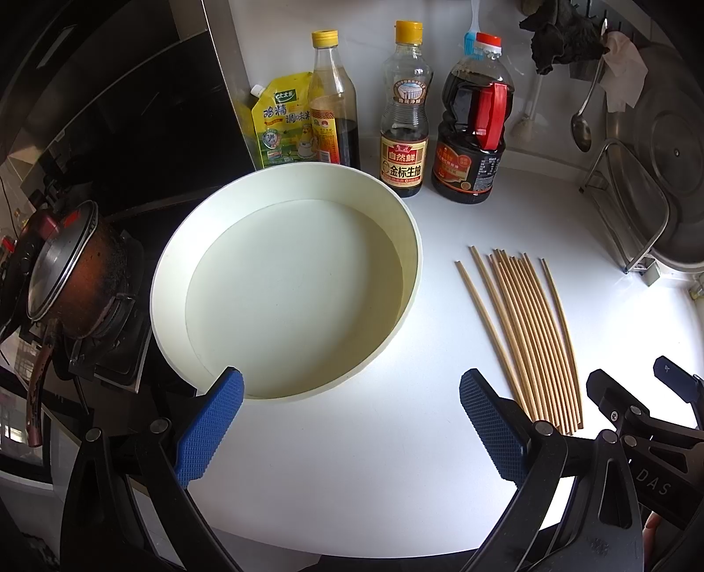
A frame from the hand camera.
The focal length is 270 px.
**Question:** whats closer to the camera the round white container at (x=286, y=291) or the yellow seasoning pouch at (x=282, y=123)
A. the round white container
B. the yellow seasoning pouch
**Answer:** A

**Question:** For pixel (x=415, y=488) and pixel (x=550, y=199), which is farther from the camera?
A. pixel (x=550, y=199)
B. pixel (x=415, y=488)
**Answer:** A

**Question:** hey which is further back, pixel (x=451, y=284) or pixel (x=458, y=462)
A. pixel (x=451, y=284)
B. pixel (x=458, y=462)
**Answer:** A

